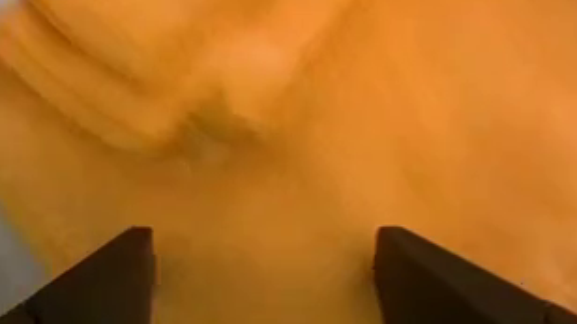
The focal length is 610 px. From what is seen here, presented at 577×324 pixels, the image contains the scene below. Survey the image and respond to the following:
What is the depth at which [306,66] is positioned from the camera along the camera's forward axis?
4.45 inches

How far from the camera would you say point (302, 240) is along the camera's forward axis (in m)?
0.114

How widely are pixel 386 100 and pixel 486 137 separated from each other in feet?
0.067

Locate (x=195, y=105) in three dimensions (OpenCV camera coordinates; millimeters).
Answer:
(-16, -10, 103)

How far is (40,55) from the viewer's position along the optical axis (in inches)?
3.86

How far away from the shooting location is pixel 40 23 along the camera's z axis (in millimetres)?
98

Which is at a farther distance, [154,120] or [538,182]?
[538,182]

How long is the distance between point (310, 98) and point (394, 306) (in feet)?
0.131

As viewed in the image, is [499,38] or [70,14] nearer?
[70,14]

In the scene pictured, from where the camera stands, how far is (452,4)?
127 mm

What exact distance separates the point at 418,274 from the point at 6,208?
0.236 ft

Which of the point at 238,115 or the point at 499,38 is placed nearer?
the point at 238,115

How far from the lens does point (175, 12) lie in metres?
0.102

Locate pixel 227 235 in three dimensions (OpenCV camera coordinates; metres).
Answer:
(-0.011, 0.013, 0.112)

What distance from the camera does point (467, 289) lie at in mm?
83

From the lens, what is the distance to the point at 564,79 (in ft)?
0.419

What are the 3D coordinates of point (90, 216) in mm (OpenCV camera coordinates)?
(-36, 10, 108)

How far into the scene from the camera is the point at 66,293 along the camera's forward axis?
74 millimetres

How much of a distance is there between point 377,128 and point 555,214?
37 mm

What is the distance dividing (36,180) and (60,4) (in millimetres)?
32

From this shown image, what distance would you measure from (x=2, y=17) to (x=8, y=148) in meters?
0.024
